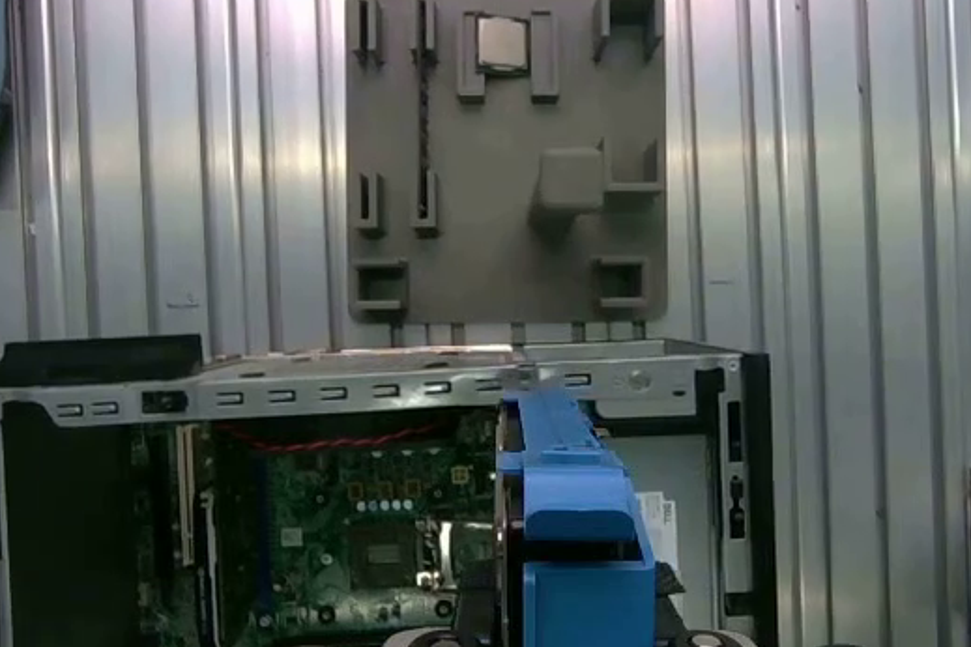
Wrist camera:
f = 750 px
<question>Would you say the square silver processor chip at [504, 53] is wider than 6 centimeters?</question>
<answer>no</answer>
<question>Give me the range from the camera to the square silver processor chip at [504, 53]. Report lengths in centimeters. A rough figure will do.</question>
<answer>47 centimeters</answer>
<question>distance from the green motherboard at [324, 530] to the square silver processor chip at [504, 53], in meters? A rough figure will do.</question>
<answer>0.32 meters</answer>
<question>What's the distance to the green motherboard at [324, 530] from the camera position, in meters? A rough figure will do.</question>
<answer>0.47 meters</answer>
